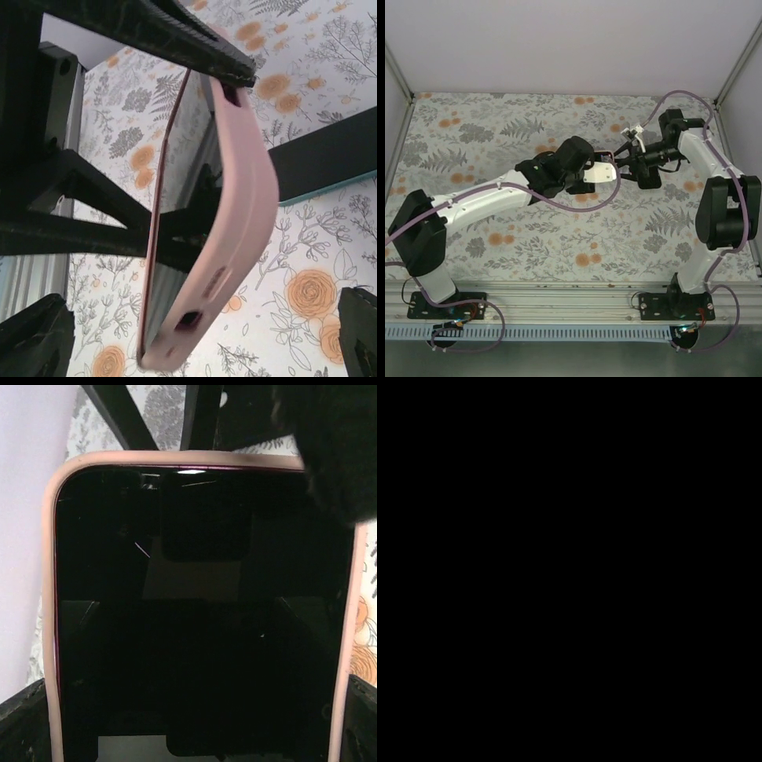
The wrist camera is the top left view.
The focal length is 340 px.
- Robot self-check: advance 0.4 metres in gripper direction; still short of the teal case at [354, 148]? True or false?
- false
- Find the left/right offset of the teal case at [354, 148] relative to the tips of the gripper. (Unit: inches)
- right 5.3 inches
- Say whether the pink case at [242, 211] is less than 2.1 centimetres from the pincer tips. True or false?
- false
